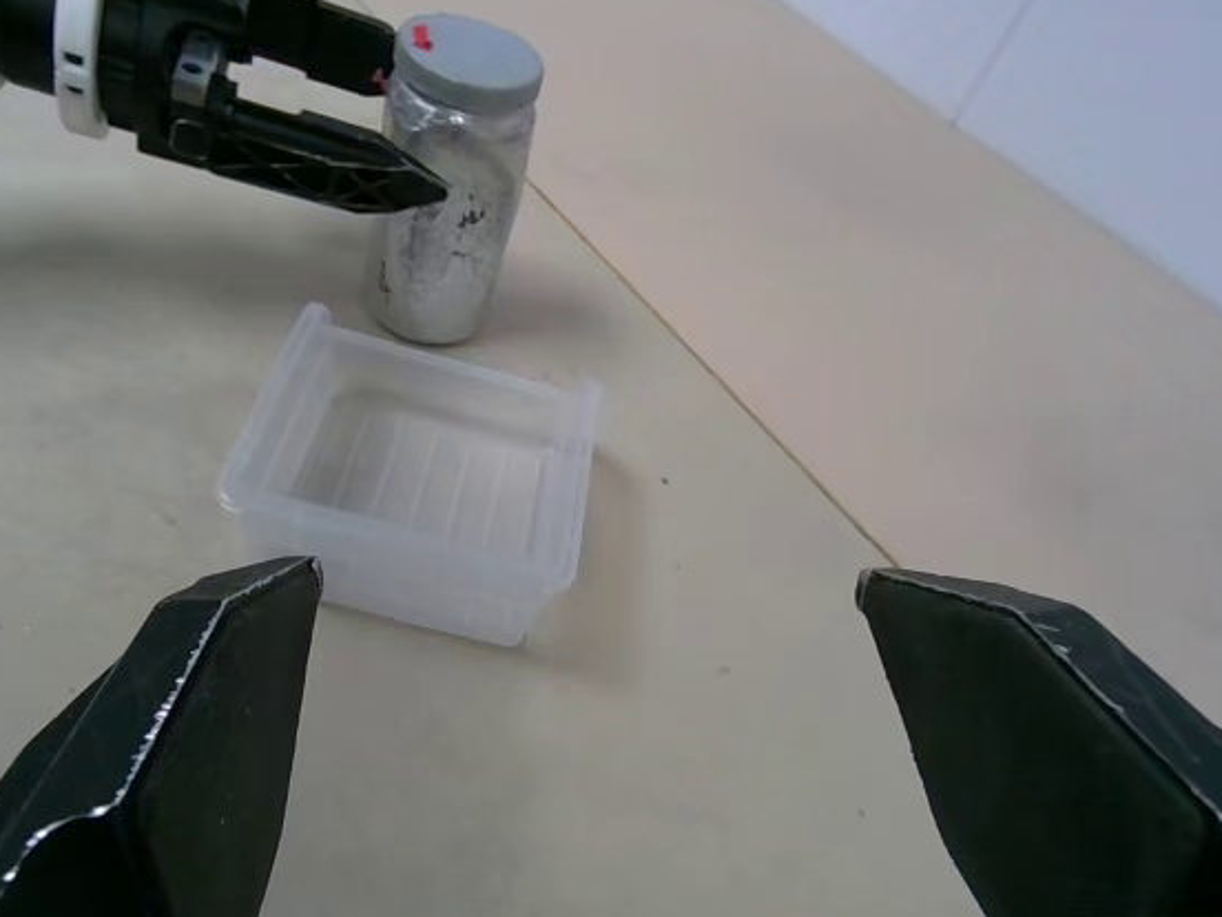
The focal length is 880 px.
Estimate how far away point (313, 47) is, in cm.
32.6
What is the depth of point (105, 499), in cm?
27.7
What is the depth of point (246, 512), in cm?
25.0
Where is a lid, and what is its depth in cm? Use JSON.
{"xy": [463, 63], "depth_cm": 28.6}
